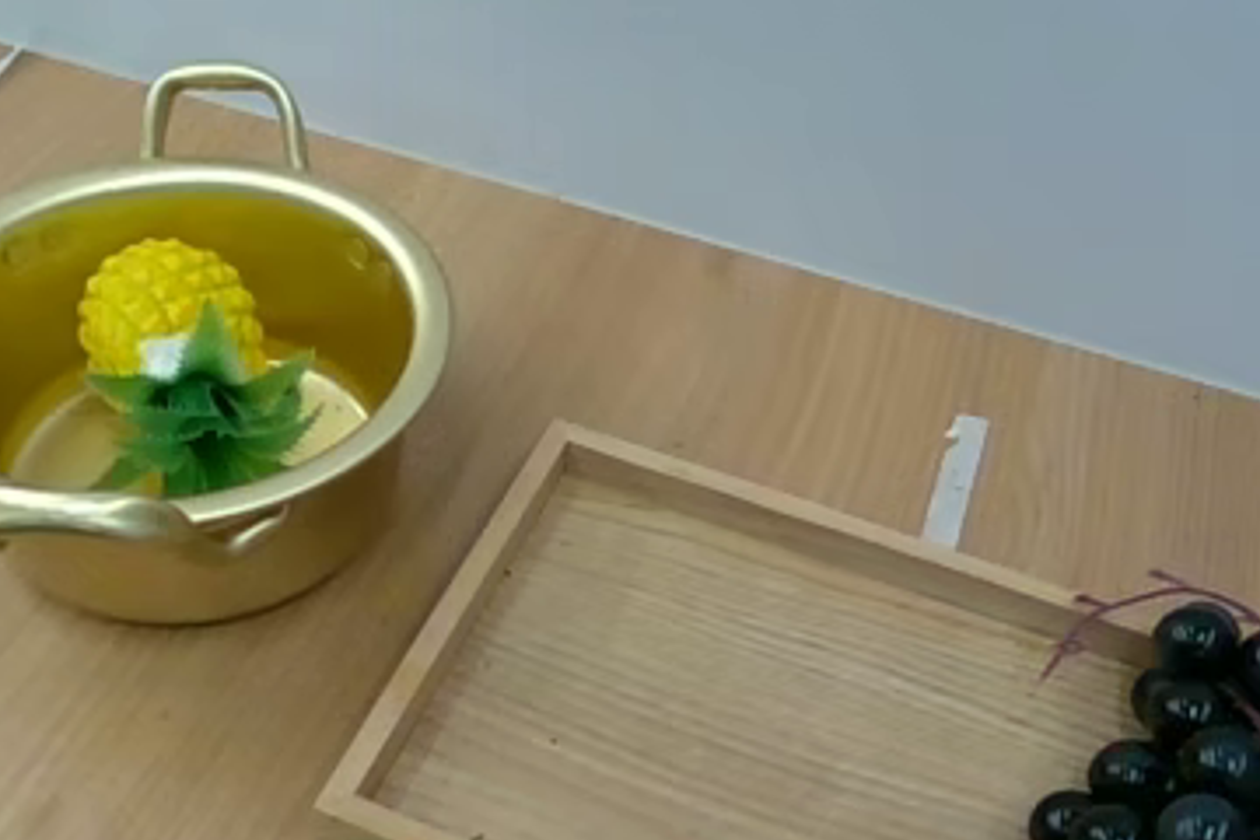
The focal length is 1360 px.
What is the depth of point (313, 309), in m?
0.47
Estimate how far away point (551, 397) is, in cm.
48.8
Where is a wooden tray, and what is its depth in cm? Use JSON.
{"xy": [750, 736], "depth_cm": 38.6}
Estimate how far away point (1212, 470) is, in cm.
48.3
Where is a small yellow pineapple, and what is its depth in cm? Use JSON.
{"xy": [152, 285], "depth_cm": 42.0}
